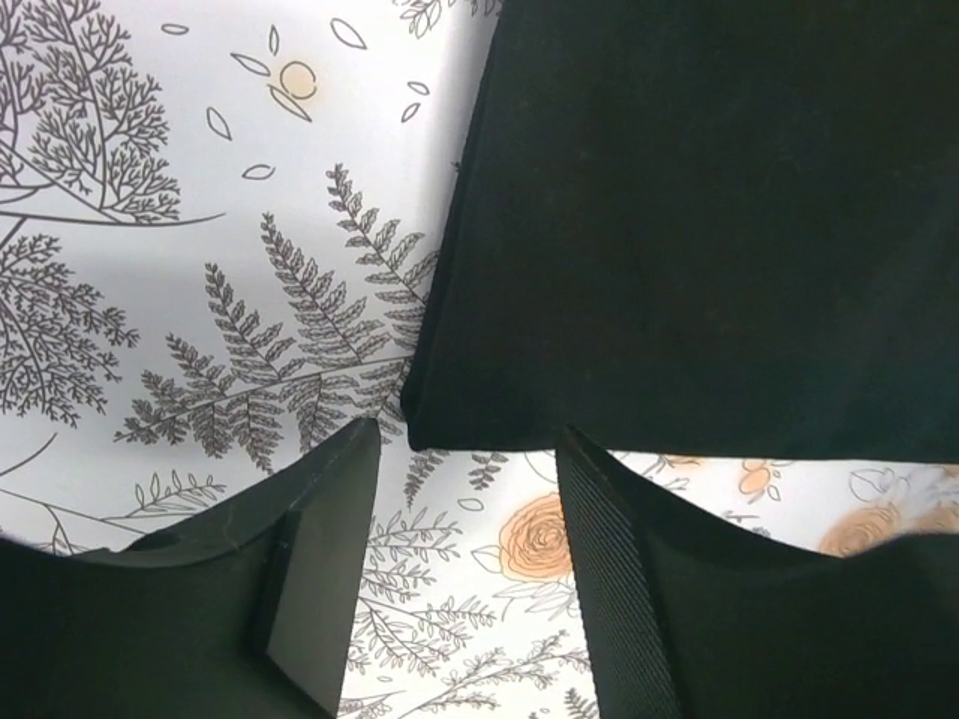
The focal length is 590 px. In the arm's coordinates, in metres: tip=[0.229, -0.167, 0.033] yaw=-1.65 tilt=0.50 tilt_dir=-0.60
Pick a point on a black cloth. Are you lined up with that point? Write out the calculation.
Black cloth: at (700, 250)
Spot straight below the gripper: (446, 403)
Gap right in the picture ≈ 0.069 m
Gap up in the picture ≈ 0.040 m
Picture right, in the arm's axes = (cos(yaw), sin(yaw)) = (cos(-1.65), sin(-1.65)) = (-0.079, -0.997)
Picture up, in the arm's axes = (-sin(yaw), cos(yaw)) = (0.997, -0.079)
Move = gap right · picture right + gap up · picture up = 0.069 · (-0.079, -0.997) + 0.040 · (0.997, -0.079) = (0.034, -0.072) m
Goal = tip + move = (0.229, -0.167) + (0.034, -0.072) = (0.263, -0.239) m
Distance to move = √(0.034² + (-0.072)²) = 0.080 m
Lined up (within 0.02 m)? 0.080 ≥ 0.02, so no
